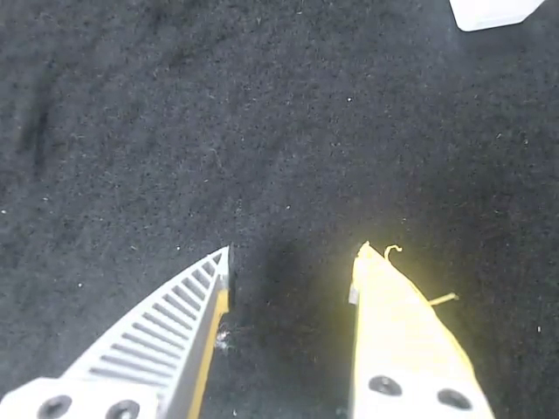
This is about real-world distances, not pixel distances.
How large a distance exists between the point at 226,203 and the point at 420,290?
0.263 feet

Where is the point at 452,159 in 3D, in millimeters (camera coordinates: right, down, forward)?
(72, -17, 156)

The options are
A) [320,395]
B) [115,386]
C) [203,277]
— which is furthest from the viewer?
[320,395]

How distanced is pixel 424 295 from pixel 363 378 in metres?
0.086

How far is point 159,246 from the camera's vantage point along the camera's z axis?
0.147 meters

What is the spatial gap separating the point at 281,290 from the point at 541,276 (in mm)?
101

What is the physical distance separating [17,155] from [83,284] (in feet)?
0.177

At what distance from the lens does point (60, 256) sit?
0.476ft

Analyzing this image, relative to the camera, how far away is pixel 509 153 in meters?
0.157

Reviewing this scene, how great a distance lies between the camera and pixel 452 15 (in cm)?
16.2

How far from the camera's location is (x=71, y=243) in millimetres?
146

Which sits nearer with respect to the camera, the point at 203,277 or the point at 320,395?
the point at 203,277

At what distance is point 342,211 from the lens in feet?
0.498

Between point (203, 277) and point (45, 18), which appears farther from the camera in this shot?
point (45, 18)

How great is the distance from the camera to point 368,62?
158 mm

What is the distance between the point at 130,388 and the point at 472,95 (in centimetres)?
15.7

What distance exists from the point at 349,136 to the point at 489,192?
0.059 metres

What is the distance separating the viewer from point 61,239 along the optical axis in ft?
0.478

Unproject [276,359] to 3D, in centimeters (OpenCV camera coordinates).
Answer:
(0.2, 5.7, 14.5)

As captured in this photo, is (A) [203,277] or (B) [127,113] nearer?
(A) [203,277]

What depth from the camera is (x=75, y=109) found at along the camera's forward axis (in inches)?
5.93

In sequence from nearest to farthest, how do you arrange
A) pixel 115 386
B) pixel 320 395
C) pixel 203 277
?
pixel 115 386
pixel 203 277
pixel 320 395

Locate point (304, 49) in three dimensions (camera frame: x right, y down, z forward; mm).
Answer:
(14, -61, 157)
